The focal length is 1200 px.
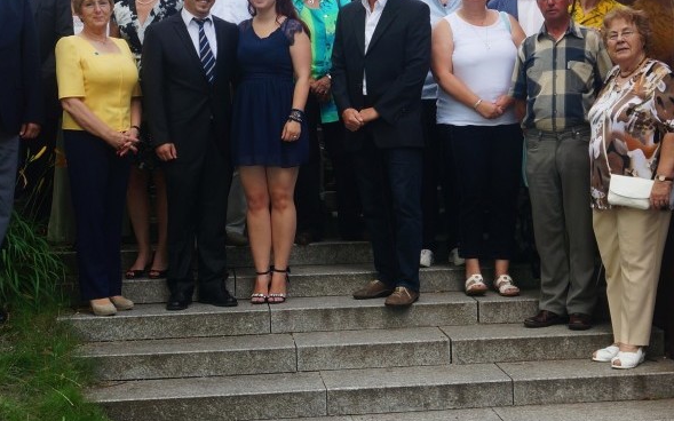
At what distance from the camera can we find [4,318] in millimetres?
7103

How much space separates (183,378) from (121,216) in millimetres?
1144

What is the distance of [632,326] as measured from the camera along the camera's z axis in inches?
267

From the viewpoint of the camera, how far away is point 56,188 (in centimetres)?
767

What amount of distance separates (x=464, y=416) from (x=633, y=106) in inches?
76.0

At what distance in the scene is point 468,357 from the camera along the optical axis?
22.9 ft

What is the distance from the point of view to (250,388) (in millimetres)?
6536

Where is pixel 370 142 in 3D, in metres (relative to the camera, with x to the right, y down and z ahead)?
(0.21, -0.42, 7.46)

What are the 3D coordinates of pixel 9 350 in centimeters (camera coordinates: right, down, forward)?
(-182, 78, 671)

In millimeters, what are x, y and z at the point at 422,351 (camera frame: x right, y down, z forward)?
(497, 818, 6964)

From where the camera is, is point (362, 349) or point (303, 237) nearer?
point (362, 349)

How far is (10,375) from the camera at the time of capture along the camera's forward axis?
639cm

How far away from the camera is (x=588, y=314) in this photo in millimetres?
7195

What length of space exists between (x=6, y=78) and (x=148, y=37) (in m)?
0.89

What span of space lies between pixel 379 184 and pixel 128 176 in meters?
1.55

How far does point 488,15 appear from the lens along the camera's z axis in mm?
7646

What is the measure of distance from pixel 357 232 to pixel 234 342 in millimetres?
1658

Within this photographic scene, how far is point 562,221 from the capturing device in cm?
725

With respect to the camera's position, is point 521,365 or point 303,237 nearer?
point 521,365

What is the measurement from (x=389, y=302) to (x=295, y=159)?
104cm
